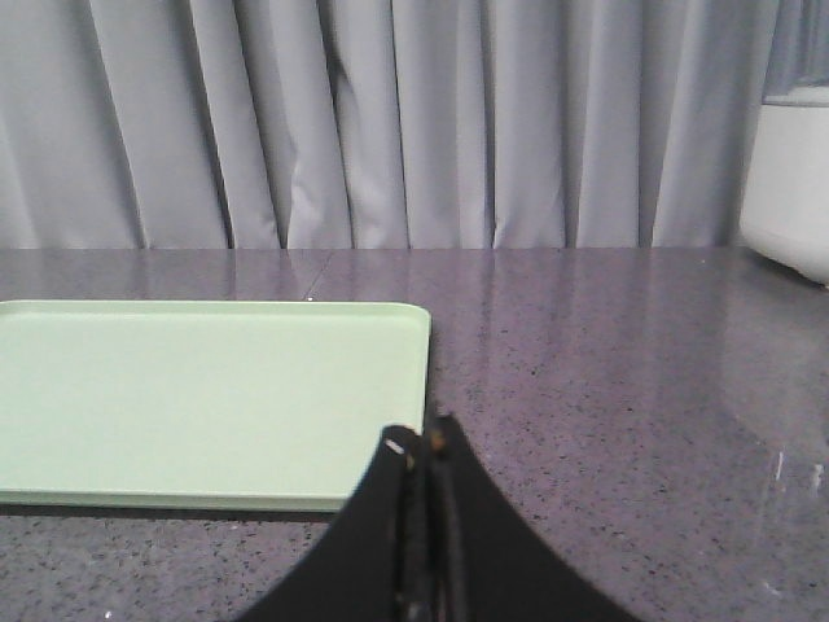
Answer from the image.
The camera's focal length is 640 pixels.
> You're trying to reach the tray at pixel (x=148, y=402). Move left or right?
left
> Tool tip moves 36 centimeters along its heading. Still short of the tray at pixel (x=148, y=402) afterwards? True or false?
false
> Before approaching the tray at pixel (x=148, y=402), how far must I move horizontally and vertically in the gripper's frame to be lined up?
left 16.2 centimeters and down 12.4 centimeters
